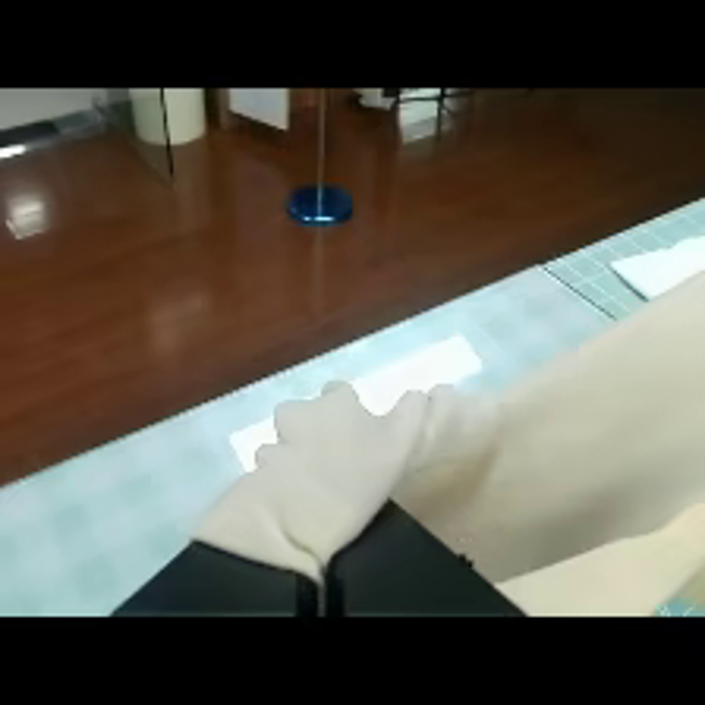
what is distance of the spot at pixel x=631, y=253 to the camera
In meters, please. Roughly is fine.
1.19
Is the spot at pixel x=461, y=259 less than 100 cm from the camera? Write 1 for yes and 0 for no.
0
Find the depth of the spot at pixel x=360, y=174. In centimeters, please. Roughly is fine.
253
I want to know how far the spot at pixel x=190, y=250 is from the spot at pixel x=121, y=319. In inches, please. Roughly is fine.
13
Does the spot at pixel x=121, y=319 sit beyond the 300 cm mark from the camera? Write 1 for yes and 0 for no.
0
